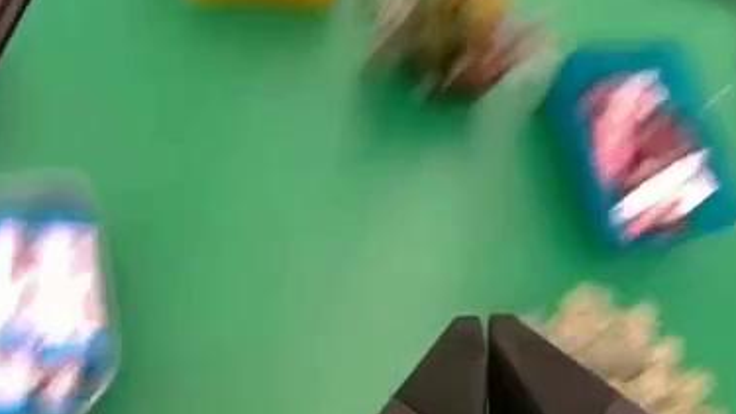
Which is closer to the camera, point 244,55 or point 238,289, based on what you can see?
point 238,289

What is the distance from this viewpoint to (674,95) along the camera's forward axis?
0.58 m

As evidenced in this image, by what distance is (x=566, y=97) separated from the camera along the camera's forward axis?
570 mm

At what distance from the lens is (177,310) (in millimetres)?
463

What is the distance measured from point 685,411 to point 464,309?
18.3cm

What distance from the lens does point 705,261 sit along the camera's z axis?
0.56 metres

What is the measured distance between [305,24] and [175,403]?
1.081 ft

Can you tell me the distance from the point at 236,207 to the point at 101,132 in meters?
0.12

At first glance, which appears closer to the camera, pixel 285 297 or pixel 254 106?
pixel 285 297

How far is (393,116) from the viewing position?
1.819 ft

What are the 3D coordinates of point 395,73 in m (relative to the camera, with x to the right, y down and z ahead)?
(0.025, -0.116, 0.571)

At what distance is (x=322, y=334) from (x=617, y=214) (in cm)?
26.1

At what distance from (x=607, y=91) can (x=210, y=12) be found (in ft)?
1.15

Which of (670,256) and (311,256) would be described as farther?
(670,256)

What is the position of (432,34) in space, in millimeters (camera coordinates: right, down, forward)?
(53, -138, 520)

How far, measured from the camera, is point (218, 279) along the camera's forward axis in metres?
0.48

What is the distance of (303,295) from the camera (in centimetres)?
48.3

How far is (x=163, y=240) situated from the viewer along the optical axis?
48.0 cm

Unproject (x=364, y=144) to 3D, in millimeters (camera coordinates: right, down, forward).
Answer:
(-2, -52, 540)

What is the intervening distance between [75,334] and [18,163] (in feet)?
0.47

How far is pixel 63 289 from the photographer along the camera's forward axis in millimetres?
423
